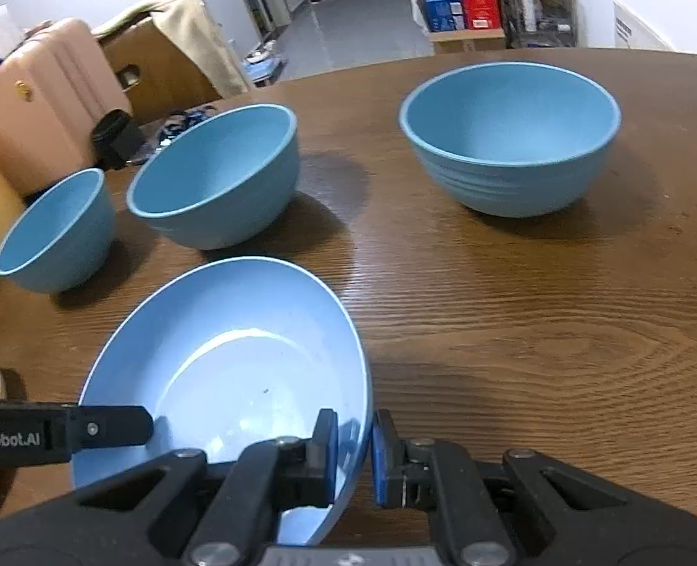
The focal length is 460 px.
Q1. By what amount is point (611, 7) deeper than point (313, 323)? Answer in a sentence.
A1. The gap is 36.7 inches.

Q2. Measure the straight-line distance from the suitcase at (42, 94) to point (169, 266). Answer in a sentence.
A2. It comes to 15.3 inches.

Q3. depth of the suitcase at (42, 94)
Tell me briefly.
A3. Close to 19.8 inches.

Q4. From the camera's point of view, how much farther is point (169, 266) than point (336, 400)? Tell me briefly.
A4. Looks like 9.0 inches.

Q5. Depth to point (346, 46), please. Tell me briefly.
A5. Estimated at 116.9 inches.

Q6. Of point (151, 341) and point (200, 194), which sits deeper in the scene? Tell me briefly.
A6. Point (200, 194).

